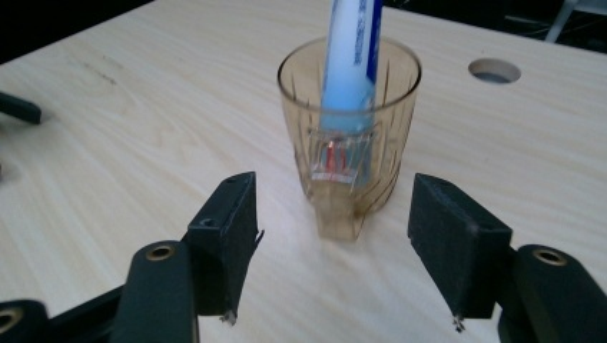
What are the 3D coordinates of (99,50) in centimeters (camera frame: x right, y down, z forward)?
(-29.0, -17.2, 44.0)

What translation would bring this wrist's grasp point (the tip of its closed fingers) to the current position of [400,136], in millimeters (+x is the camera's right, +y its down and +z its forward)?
(47, -27, 68)

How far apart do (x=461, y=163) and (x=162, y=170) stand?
0.826 feet

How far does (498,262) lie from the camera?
69 mm

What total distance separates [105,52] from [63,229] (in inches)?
11.87

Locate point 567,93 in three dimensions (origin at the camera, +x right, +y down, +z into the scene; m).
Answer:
(0.246, -0.072, 0.287)

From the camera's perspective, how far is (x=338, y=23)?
6.45 inches

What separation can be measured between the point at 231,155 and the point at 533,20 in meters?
1.964

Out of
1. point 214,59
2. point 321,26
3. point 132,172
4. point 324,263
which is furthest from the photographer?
point 321,26

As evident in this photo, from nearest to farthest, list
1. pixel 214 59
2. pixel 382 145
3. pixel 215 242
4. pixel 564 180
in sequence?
1. pixel 215 242
2. pixel 382 145
3. pixel 564 180
4. pixel 214 59

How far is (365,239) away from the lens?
213 mm

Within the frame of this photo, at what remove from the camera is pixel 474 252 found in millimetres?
69

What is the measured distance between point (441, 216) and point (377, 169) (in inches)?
4.12

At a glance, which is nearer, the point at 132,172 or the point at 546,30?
the point at 132,172

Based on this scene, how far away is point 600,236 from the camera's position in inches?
7.79

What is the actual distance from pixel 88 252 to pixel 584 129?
40.5cm

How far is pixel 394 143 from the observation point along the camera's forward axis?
0.586ft

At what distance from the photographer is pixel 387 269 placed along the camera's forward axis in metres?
0.198

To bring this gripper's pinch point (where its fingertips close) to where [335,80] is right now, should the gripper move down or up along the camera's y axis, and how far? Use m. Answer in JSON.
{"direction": "up", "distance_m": 0.055}

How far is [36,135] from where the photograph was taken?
0.328 metres

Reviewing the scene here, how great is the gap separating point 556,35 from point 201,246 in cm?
168.2

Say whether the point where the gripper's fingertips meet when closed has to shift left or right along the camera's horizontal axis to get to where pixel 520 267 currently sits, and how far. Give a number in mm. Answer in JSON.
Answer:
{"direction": "right", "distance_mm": 35}

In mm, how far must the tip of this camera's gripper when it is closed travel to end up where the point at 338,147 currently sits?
59

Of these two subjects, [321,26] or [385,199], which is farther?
[321,26]

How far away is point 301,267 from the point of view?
8.05 inches

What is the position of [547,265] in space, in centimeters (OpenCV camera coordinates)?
(4.9, 1.9, 6.2)

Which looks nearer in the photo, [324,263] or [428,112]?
[324,263]
